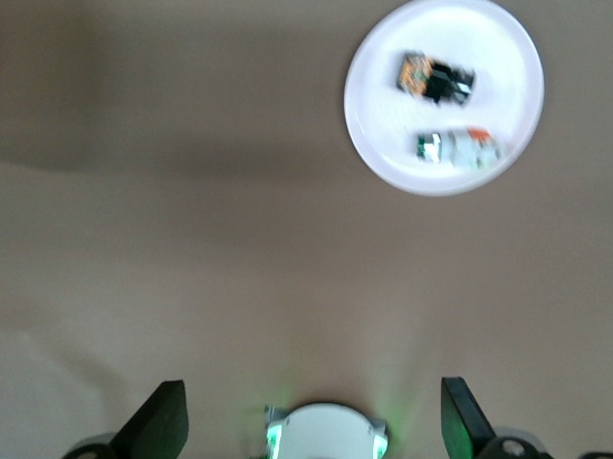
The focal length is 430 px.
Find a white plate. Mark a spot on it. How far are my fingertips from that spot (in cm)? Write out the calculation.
Where the fingertips would meet: pixel (313, 387), depth ≈ 16.4 cm
White plate: pixel (462, 29), depth ≈ 38.3 cm
Forward = object depth − fingertip depth = 38.3 − 16.4 = 21.9 cm
Right of the fingertips ≈ 11.8 cm
Down from the fingertips ≈ -23.8 cm
Total distance = √(forward² + right² + down²) = √(21.9² + 11.8² + (-23.8)²) = 34.4 cm
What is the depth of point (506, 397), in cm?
61.8
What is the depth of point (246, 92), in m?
0.43
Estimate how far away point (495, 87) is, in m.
0.41
